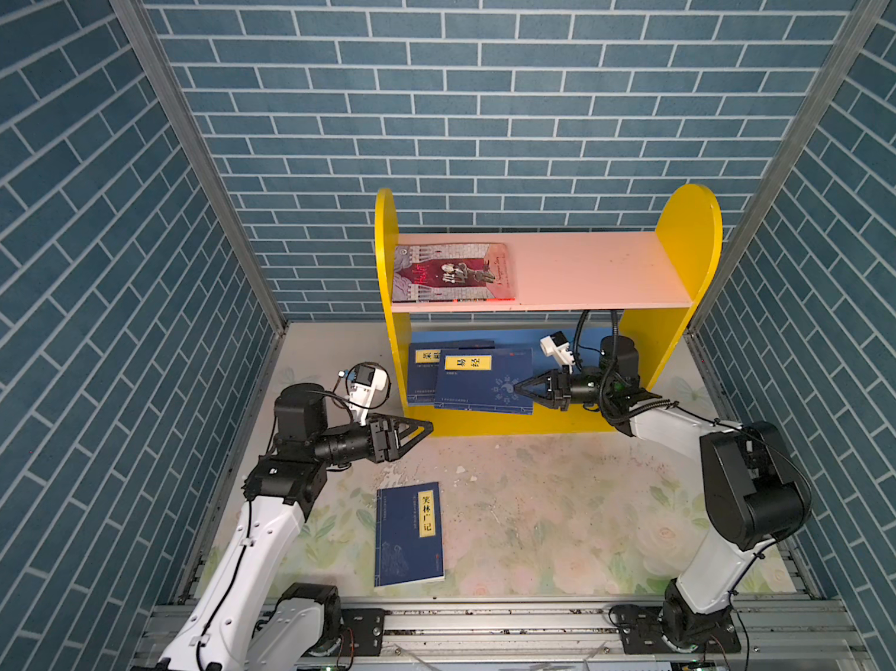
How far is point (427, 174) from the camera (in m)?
0.951
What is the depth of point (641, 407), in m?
0.689
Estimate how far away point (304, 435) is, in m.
0.575
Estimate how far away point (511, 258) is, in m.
0.777
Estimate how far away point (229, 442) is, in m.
1.042
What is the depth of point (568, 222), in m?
1.043
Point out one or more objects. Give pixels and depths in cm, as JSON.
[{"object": "Hamlet picture book", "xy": [437, 272], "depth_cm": 73.8}]
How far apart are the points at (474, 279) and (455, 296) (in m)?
0.053
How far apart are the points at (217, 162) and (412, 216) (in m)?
0.425
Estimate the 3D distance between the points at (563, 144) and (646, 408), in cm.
57.5
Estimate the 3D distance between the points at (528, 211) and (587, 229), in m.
0.162
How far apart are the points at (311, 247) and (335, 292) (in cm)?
14.5
